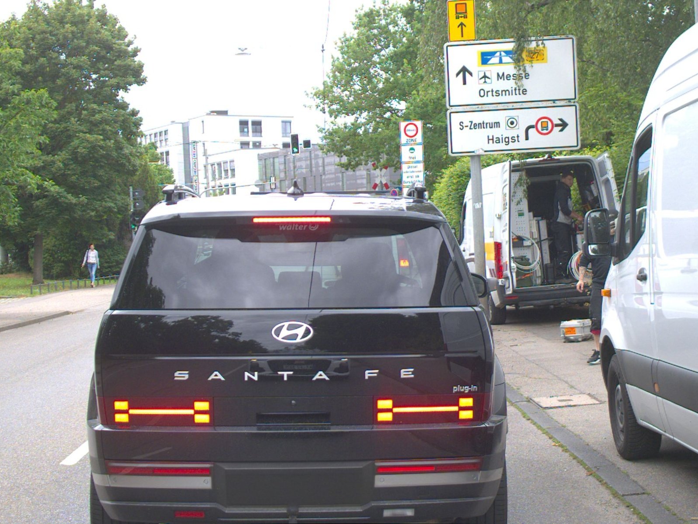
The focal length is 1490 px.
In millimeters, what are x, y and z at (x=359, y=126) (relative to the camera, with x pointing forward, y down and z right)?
(64176, -5780, 437)

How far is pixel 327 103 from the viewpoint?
6272cm

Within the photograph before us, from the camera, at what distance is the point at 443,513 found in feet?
19.8

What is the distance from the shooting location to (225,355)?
241 inches

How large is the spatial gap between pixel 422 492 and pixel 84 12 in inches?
2205

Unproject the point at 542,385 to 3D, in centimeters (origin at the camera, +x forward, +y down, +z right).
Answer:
(1501, 123, 194)

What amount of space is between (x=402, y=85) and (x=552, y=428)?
5423 centimetres

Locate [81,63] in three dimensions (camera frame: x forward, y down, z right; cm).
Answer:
(5842, -770, -1045)

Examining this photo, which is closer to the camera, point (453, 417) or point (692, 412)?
point (453, 417)

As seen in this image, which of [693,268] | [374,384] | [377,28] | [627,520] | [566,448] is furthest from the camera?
[377,28]

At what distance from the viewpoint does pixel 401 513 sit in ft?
19.8

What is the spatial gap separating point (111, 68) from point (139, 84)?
1375 millimetres

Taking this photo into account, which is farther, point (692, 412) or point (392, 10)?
point (392, 10)

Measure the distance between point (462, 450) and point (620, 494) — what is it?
3.12 m

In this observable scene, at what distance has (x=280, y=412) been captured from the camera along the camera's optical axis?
608 centimetres

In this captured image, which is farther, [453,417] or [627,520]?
[627,520]

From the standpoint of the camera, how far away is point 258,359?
5.66 m

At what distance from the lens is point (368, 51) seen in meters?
61.5

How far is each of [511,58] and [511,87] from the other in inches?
17.6

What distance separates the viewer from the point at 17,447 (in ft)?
36.2

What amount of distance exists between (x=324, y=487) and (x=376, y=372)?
51 centimetres

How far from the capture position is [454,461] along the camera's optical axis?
6.10 meters

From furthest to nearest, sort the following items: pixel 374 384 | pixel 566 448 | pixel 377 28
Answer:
pixel 377 28 > pixel 566 448 > pixel 374 384
